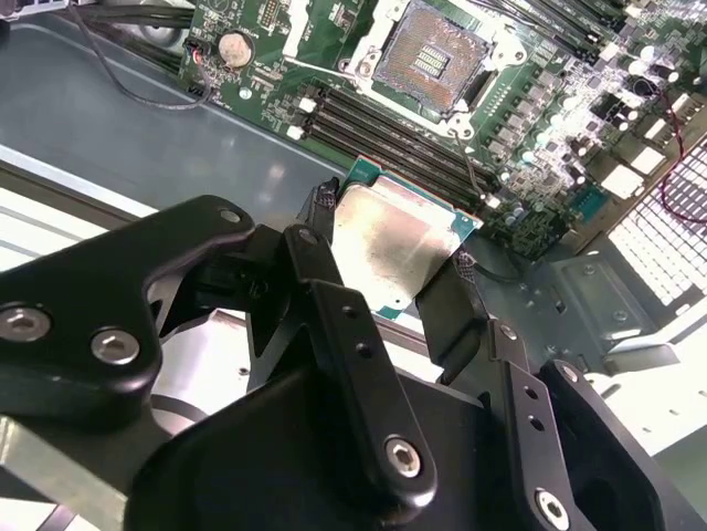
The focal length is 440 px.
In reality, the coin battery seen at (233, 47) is 2 cm wide.
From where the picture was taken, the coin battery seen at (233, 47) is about 27 cm away.
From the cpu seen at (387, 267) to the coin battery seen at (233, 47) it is 20 cm.
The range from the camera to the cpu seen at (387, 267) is 16 cm.
